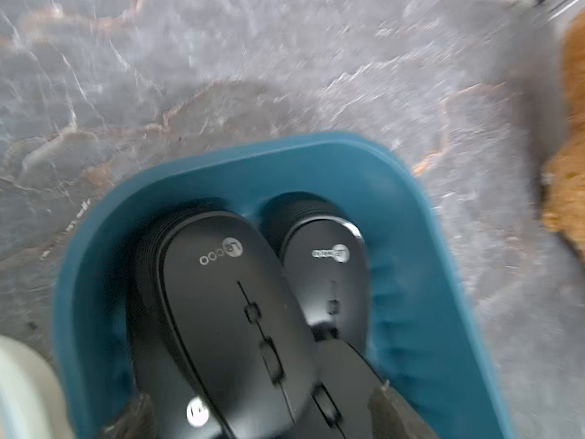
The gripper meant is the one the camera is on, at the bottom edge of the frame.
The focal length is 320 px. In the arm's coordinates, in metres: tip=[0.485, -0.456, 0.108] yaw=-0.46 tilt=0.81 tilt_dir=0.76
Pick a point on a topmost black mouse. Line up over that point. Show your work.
Topmost black mouse: at (227, 314)
Spot straight below the gripper: (239, 395)
Gap right in the image ≈ -0.005 m
Gap up in the image ≈ 0.028 m
Image right, in the arm's axes = (cos(yaw), sin(yaw)) = (cos(-0.46), sin(-0.46)) = (0.896, -0.444)
Image up, in the arm's axes = (-sin(yaw), cos(yaw)) = (0.444, 0.896)
Move = gap right × image right + gap up × image up = -0.005 × (0.896, -0.444) + 0.028 × (0.444, 0.896) = (0.008, 0.027) m
Target = tip + move = (0.485, -0.456) + (0.008, 0.027) = (0.493, -0.429) m
Distance to move = √(0.008² + 0.027²) = 0.028 m
Lined up before the move (within 0.02 m)? 0.028 ≥ 0.02, so no
